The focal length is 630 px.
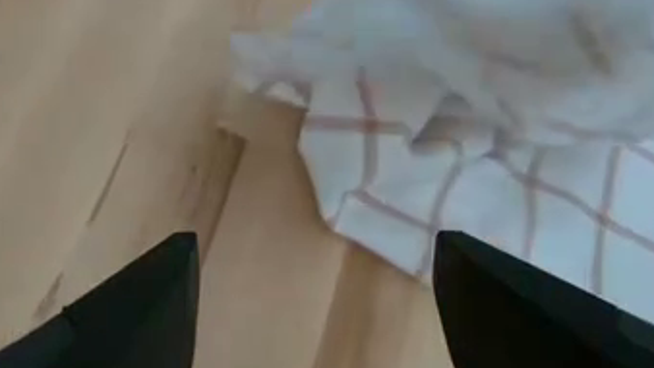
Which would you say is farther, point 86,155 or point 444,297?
point 86,155

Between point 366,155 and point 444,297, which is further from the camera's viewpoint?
point 366,155

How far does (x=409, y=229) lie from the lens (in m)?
0.360

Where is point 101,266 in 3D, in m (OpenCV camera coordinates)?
(-0.108, 0.039, 0.292)

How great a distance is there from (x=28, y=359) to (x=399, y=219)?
1.005 feet

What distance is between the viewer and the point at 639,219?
17.18 inches

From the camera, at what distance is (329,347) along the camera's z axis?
325 mm

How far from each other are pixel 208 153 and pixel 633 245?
0.284m

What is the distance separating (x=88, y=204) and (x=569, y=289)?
0.259 metres

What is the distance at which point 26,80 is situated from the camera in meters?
0.305

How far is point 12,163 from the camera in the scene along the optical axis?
0.952 ft

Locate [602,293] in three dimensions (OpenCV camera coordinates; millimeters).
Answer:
(168, 67, 404)

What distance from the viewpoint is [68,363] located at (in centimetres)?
6.0

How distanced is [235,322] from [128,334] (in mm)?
249

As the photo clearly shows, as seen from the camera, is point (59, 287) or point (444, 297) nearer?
point (444, 297)

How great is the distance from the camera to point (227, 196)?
0.328 m

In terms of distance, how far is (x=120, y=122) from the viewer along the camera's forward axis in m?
0.317

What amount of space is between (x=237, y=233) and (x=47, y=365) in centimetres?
26.5

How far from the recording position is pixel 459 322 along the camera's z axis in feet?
0.327

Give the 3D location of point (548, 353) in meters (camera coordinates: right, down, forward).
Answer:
(0.026, 0.020, 0.077)

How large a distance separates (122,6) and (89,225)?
0.127 meters
